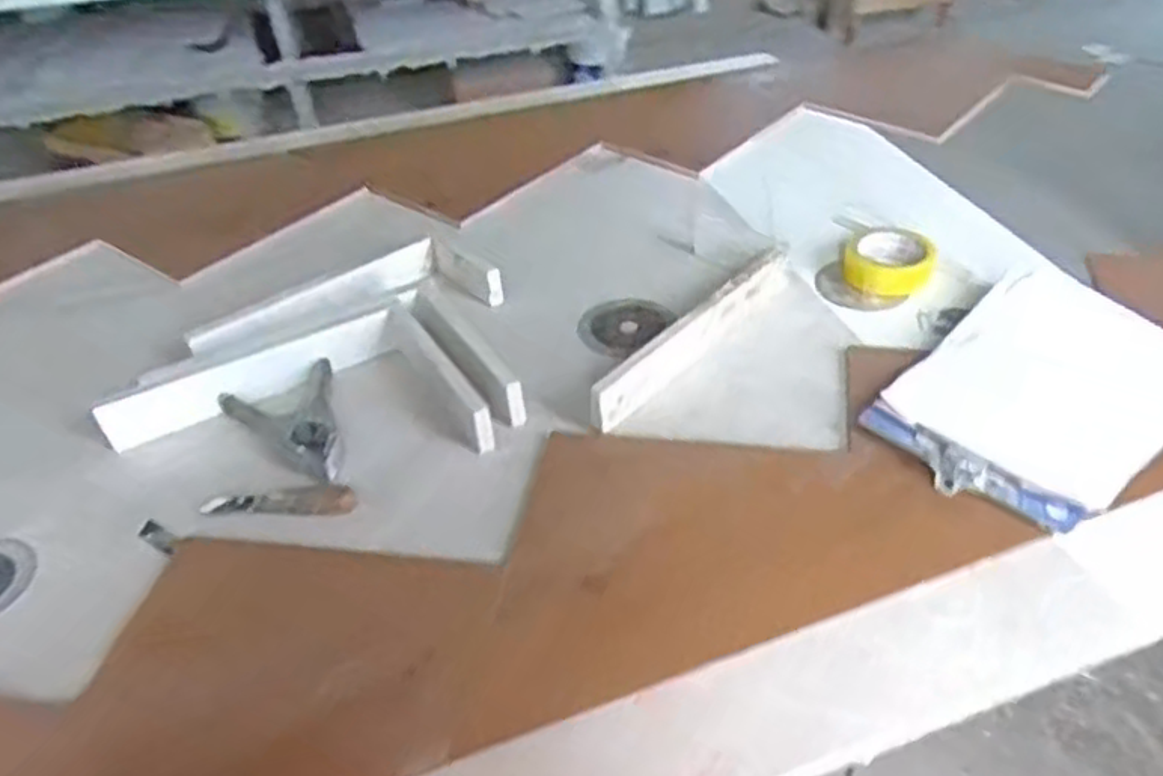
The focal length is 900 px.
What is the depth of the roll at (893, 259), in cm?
102.4
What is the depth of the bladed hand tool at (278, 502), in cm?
78.1
